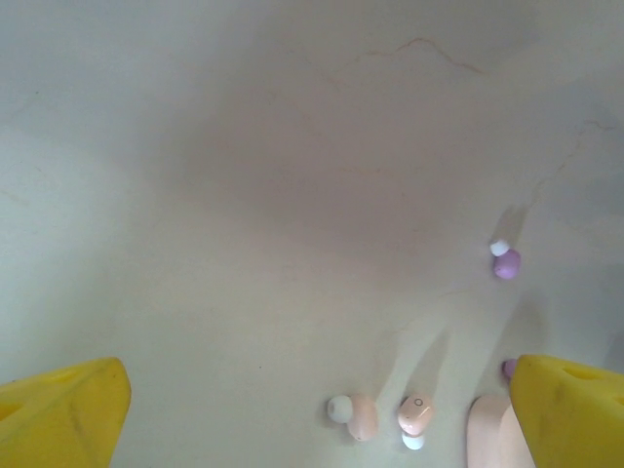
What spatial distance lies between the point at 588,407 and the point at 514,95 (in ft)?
0.978

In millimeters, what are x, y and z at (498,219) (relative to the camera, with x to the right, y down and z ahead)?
(134, -10, 275)

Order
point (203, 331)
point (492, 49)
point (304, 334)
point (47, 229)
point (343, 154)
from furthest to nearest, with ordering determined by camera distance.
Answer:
point (492, 49) > point (343, 154) > point (304, 334) > point (203, 331) > point (47, 229)

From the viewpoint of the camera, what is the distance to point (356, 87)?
0.215 m

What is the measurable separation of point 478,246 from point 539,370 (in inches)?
7.41

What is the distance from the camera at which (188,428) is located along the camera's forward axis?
0.149m

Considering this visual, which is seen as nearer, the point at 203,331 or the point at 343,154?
the point at 203,331

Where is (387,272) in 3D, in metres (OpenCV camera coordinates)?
(0.042, 0.022, 0.213)

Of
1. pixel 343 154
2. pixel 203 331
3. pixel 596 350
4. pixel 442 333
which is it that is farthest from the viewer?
pixel 596 350

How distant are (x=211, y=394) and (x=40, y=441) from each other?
0.093 metres

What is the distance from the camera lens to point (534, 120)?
12.56 inches

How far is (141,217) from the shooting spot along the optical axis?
0.148 metres

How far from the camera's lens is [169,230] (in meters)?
0.153

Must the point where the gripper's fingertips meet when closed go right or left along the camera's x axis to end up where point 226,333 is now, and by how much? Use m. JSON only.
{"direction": "left", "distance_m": 0.038}

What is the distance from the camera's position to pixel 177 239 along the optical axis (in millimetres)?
155

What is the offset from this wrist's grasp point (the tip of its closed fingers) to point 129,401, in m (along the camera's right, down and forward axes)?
(-0.048, 0.008, 0.003)

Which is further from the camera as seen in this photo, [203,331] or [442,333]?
[442,333]

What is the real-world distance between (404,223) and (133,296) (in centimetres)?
14.8

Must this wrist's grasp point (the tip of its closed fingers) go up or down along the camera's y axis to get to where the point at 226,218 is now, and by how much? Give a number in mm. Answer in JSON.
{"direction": "up", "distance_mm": 41}

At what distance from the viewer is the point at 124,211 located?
14.5 centimetres

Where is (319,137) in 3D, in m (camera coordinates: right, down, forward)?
(0.003, -0.049, 0.197)

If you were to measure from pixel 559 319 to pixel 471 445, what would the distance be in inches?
5.46

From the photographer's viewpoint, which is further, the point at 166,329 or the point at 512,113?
the point at 512,113

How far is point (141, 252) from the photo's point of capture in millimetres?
147

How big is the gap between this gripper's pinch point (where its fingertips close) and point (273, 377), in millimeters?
84

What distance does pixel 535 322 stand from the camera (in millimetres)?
287

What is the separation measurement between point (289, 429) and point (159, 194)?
11.7 cm
